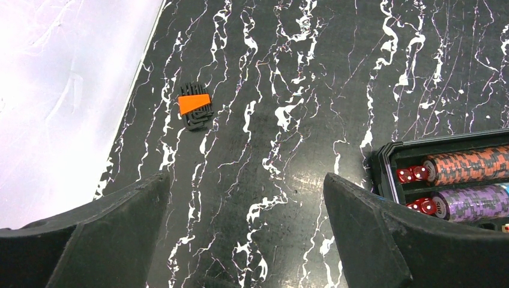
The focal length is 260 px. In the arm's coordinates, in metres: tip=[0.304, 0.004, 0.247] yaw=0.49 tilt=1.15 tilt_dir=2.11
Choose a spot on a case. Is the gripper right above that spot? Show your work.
Case: pixel (384, 162)
Where the gripper would land: (264, 201)
Error right in the picture ≈ 0.151 m
Error up in the picture ≈ 0.042 m
Picture right, in the arm's axes = (cos(yaw), sin(yaw)) = (cos(0.49), sin(0.49)) = (0.882, 0.471)
Picture up, in the arm's axes = (-sin(yaw), cos(yaw)) = (-0.471, 0.882)
Move = error right · picture right + error up · picture up = 0.151 · (0.882, 0.471) + 0.042 · (-0.471, 0.882) = (0.113, 0.108) m
Goal = tip + move = (0.304, 0.004) + (0.113, 0.108) = (0.417, 0.112) m
Length of the move = √(0.113² + 0.108²) = 0.156 m
Lined up (within 0.02 m)? 0.156 ≥ 0.02, so no
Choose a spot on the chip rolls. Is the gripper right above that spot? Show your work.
Chip rolls: pixel (469, 165)
Where the gripper would land: (264, 201)
Error right in the picture ≈ 0.249 m
Error up in the picture ≈ 0.037 m
Picture right, in the arm's axes = (cos(yaw), sin(yaw)) = (cos(0.49), sin(0.49)) = (0.882, 0.471)
Picture up, in the arm's axes = (-sin(yaw), cos(yaw)) = (-0.471, 0.882)
Move = error right · picture right + error up · picture up = 0.249 · (0.882, 0.471) + 0.037 · (-0.471, 0.882) = (0.202, 0.150) m
Goal = tip + move = (0.304, 0.004) + (0.202, 0.150) = (0.506, 0.154) m
Length of the move = √(0.202² + 0.150²) = 0.252 m
Lined up (within 0.02 m)? 0.252 ≥ 0.02, so no
